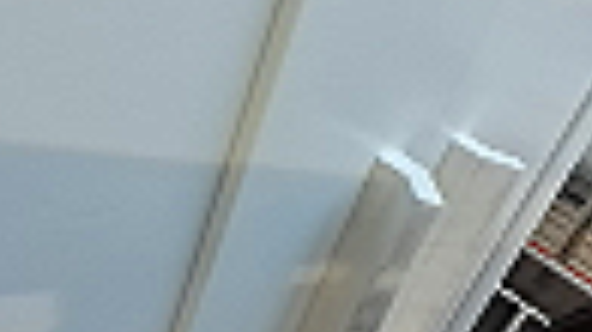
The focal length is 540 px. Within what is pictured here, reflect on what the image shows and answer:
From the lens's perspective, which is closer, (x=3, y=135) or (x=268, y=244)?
(x=3, y=135)

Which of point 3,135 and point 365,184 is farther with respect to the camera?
point 365,184

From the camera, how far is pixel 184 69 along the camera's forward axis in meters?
0.114

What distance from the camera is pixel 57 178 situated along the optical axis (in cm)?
10.5

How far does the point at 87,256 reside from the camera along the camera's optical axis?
0.401 ft

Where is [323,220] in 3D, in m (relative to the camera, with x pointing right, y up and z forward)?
(0.010, -0.019, 0.192)

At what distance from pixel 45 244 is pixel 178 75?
4.4 cm

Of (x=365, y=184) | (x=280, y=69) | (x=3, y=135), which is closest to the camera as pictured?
(x=3, y=135)

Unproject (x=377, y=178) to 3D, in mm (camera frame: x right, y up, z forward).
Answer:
(28, -4, 188)

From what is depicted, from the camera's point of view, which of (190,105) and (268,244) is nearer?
(190,105)

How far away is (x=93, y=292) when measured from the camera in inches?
5.14

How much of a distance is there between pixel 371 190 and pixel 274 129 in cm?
5.8

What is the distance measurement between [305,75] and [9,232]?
7.7 centimetres

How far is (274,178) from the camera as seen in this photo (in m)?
0.157

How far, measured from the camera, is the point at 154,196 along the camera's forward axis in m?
0.127

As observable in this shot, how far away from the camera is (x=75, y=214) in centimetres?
11.3

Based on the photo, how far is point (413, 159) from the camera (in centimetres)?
22.3

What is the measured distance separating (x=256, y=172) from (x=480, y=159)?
0.123 m

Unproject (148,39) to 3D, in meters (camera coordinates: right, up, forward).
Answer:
(-0.028, 0.024, 0.105)

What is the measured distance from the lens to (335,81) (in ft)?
0.502

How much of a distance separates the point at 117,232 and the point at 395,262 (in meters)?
0.098

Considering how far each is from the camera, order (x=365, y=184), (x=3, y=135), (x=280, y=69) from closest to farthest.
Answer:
(x=3, y=135) < (x=280, y=69) < (x=365, y=184)

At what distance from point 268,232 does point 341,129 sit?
4.0 cm
